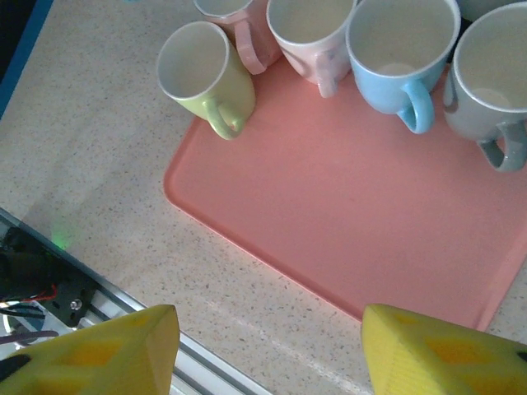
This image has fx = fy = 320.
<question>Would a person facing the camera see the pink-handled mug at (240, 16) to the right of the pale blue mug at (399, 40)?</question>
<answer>Yes.</answer>
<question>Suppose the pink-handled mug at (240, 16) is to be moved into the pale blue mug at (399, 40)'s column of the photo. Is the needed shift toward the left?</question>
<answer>No.</answer>
